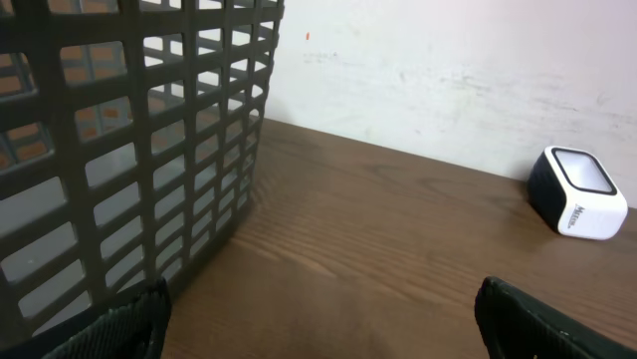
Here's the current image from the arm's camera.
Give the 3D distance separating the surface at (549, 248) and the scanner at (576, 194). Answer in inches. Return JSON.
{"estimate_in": 3.2}

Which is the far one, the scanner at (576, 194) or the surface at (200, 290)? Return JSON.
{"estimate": "scanner at (576, 194)"}

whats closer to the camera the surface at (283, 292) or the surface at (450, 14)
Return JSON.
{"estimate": "surface at (283, 292)"}

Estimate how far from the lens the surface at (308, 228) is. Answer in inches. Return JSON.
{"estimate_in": 15.1}

